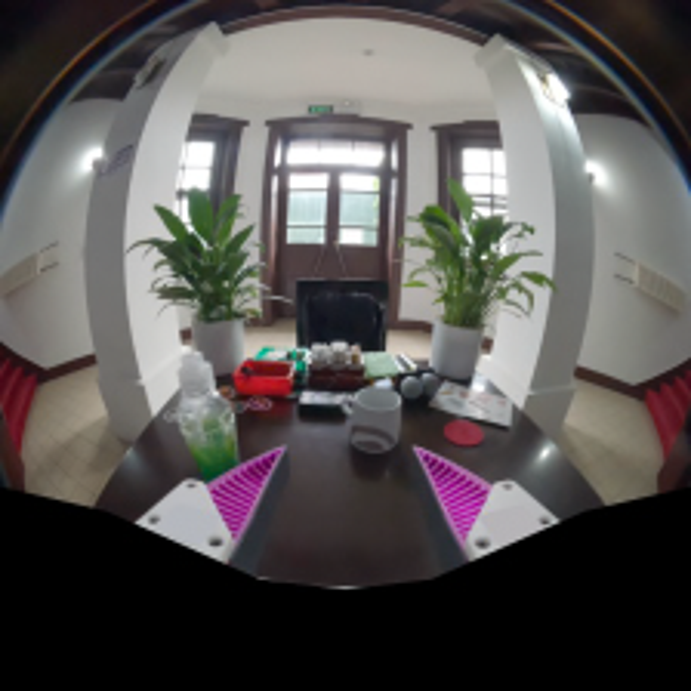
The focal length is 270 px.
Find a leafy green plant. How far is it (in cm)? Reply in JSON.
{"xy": [461, 285], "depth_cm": 70.0}
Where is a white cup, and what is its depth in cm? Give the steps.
Location: (374, 414)
Endpoints: (353, 421), (399, 421)
Size in the image = 399 − 353 = 46 px
Physical size ≈ 8.0 cm
Distance = focal length × physical size / size in the image = 270 × 8.0 / 46 = 47.0 cm
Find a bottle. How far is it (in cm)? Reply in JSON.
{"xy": [208, 421], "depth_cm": 26.1}
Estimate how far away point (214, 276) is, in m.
0.595
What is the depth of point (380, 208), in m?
3.462
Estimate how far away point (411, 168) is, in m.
2.976
